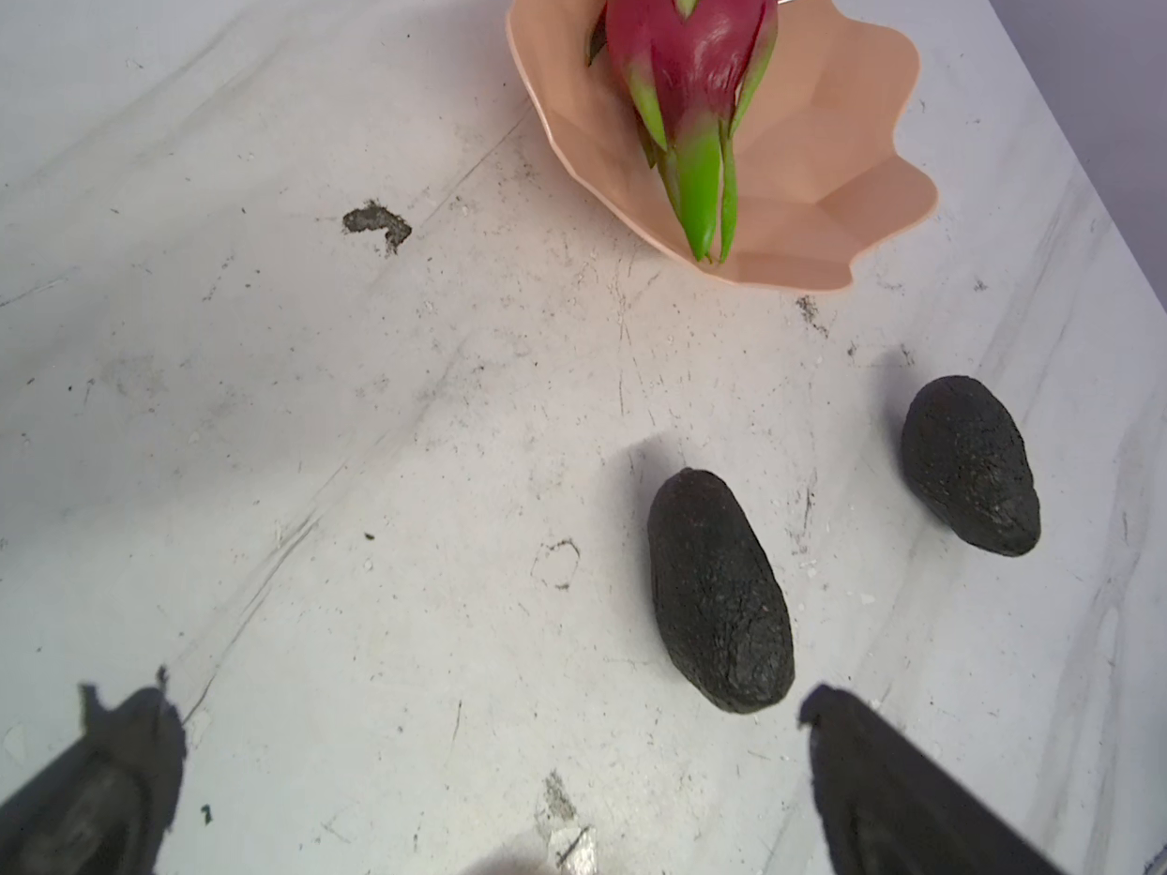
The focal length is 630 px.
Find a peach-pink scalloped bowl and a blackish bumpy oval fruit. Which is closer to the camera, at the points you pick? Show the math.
Peach-pink scalloped bowl: pixel (830, 194), depth ≈ 35.7 cm
Blackish bumpy oval fruit: pixel (718, 600), depth ≈ 25.3 cm
Compare the depths: 25.3 < 35.7
Answer: blackish bumpy oval fruit
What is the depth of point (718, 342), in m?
0.343
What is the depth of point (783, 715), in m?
0.294
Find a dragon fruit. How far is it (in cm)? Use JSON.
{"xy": [687, 26], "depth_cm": 28.8}
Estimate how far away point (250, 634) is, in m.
0.237
